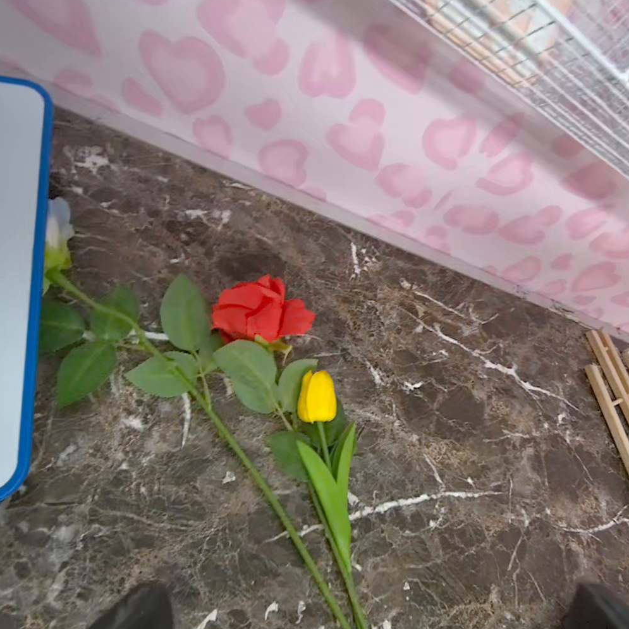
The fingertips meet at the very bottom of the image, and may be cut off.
Query: Should the jaws be shifted right to match up with the yellow tulip seen at <317, 396>? Return a boolean.
Result: False
Query: Teleop check — nudging the hand 16 inches forward, would it still be short of the yellow tulip seen at <317, 396>? Return a boolean.
Result: False
